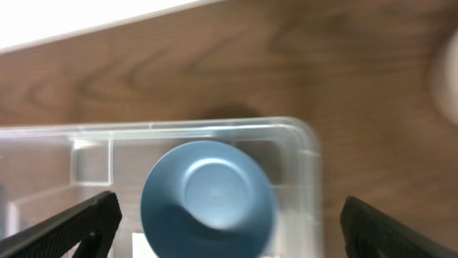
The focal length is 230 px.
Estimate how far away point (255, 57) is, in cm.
35.4
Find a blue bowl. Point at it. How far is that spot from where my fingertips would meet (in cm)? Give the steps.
Where the fingertips would meet: at (226, 213), depth ≈ 9.5 cm
Blue bowl: at (207, 203), depth ≈ 33.1 cm
Ahead = object depth − fingertip depth = 33.1 − 9.5 = 23.6 cm
Right of the fingertips ≈ -2.7 cm
Down from the fingertips ≈ 7.2 cm
Straight-line distance = √(ahead² + right² + down²) = √(23.6² + (-2.7)² + 7.2²) = 24.8 cm
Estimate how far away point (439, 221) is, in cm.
29.6
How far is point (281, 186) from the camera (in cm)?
33.5
